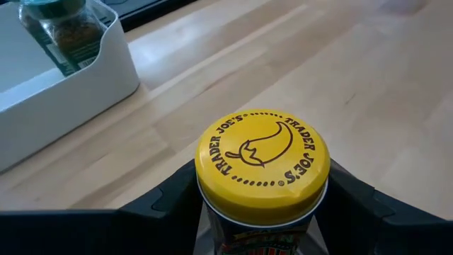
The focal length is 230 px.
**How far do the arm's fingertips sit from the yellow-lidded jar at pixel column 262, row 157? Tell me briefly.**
approx 3.0 centimetres

